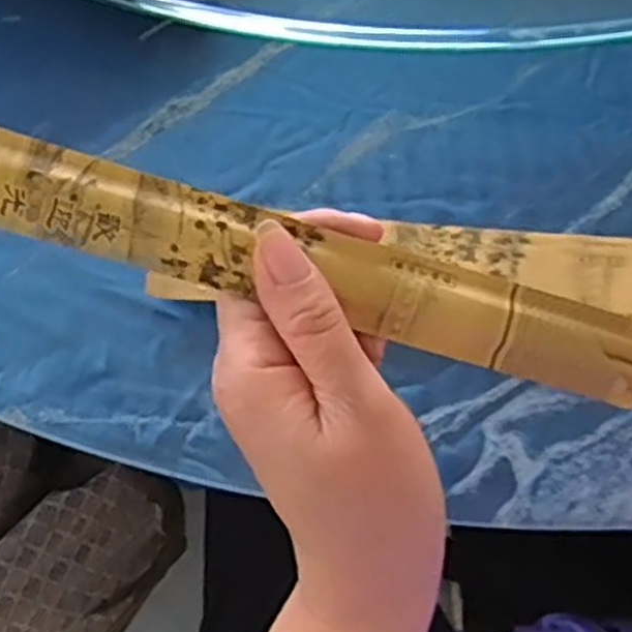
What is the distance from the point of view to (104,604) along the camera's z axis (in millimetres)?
635

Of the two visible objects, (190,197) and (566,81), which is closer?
(190,197)

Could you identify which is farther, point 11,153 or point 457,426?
point 457,426

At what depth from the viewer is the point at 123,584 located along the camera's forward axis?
0.656 m

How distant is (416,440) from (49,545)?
40.2 centimetres

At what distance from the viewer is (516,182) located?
0.398 meters

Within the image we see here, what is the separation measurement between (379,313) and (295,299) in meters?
0.030

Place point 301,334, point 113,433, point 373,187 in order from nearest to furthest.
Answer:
point 301,334
point 113,433
point 373,187

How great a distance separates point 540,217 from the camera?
1.286ft

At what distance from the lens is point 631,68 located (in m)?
0.424

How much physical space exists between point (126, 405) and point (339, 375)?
0.154 metres

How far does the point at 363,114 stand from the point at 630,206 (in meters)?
0.133

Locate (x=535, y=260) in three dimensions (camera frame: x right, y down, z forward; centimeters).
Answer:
(9.5, -2.5, 36.6)

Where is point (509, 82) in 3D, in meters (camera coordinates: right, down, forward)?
(0.097, -0.119, 0.419)

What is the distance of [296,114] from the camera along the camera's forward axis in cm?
40.9

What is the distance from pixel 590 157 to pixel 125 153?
22.5 centimetres

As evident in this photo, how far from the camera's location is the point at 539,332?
0.840 ft

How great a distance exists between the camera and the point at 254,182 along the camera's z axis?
1.291ft

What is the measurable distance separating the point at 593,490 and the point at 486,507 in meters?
0.045

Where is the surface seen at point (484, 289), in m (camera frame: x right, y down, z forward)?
(0.051, -0.009, 0.255)

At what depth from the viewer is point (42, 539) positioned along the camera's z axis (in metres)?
0.556

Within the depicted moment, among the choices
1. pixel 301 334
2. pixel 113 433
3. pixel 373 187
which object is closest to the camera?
pixel 301 334

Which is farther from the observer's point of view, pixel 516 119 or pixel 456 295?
pixel 516 119
